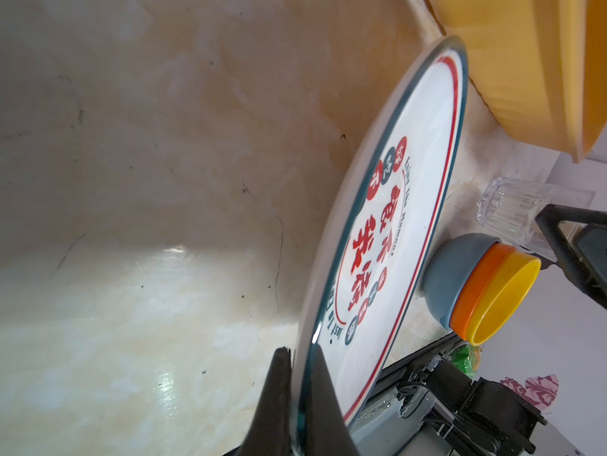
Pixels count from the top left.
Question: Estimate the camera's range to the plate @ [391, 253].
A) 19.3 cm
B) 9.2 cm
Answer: A

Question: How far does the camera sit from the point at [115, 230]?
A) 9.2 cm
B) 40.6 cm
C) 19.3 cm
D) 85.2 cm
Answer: A

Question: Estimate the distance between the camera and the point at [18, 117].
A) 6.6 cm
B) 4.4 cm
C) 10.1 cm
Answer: A

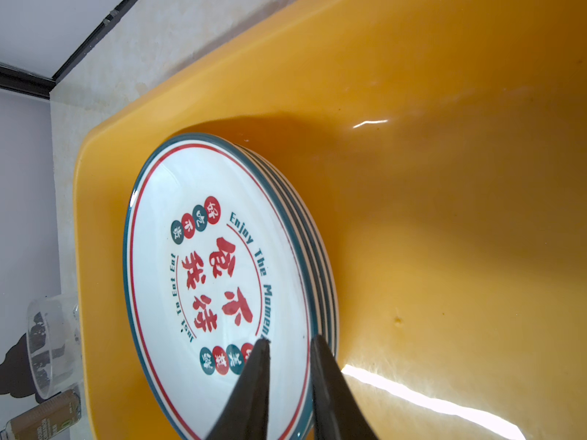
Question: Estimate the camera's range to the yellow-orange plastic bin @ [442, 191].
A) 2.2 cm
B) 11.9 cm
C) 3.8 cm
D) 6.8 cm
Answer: B

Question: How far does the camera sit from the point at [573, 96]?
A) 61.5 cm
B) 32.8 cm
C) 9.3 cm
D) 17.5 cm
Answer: C

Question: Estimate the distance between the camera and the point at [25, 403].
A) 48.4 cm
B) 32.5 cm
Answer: A

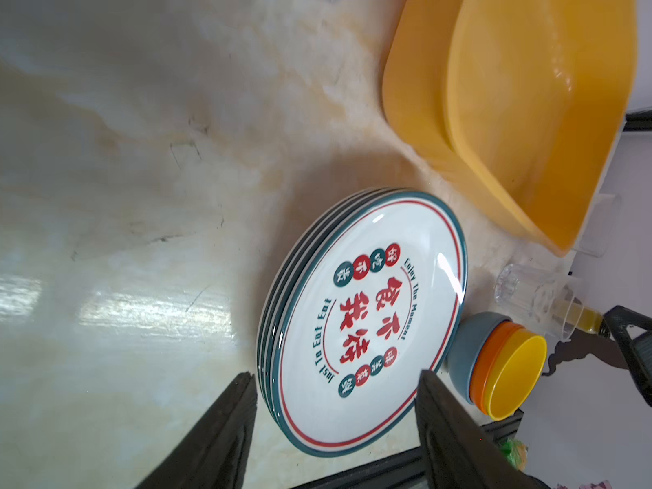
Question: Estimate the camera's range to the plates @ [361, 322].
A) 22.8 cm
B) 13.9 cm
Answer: A

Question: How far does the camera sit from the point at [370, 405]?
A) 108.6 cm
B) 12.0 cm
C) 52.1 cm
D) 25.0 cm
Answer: D

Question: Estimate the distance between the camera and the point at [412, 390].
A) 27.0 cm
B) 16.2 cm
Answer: A

